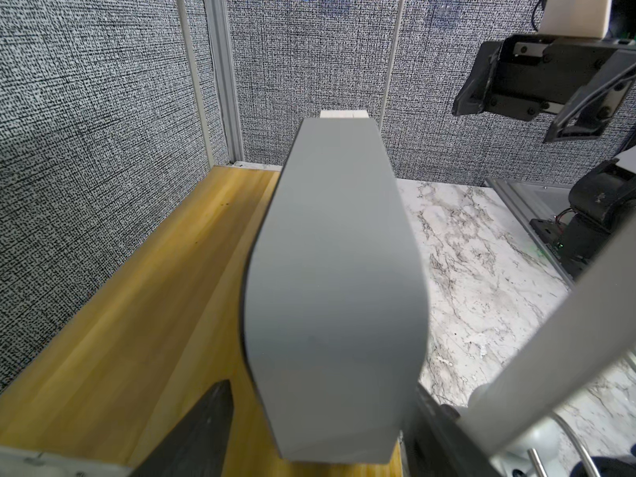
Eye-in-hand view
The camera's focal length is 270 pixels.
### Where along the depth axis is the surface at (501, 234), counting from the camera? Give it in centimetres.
54.6 cm

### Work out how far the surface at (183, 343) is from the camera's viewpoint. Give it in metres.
0.153 m

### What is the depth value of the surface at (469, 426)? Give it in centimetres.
7.1 cm

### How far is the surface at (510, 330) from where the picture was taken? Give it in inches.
14.6 in

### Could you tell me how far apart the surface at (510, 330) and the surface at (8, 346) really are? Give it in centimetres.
62.4 cm

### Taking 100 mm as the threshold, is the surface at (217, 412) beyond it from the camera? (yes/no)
No

